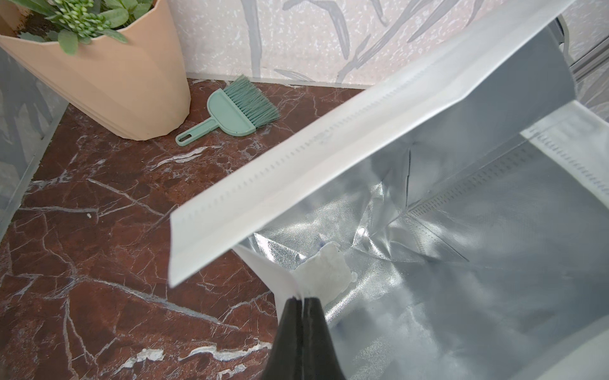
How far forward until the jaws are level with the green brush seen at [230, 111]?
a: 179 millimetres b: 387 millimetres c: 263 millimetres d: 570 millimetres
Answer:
b
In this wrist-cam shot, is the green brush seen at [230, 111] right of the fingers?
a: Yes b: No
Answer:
b
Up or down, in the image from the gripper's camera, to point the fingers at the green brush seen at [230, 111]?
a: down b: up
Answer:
b
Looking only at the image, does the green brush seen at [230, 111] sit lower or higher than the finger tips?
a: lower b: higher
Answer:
b
